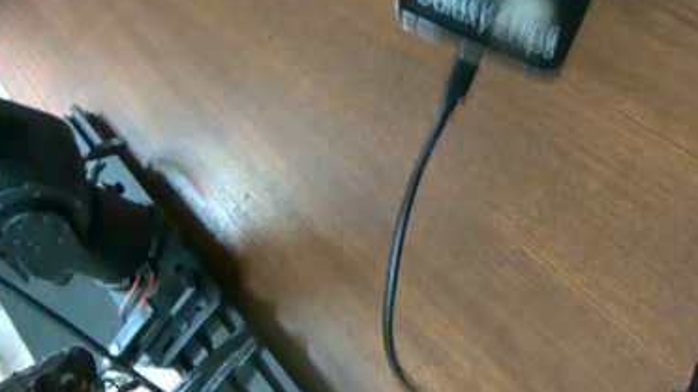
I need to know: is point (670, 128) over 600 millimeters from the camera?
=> no
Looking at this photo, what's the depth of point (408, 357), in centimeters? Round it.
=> 38 centimeters
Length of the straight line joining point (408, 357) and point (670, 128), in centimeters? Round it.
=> 21 centimeters
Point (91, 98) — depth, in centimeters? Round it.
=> 63 centimeters
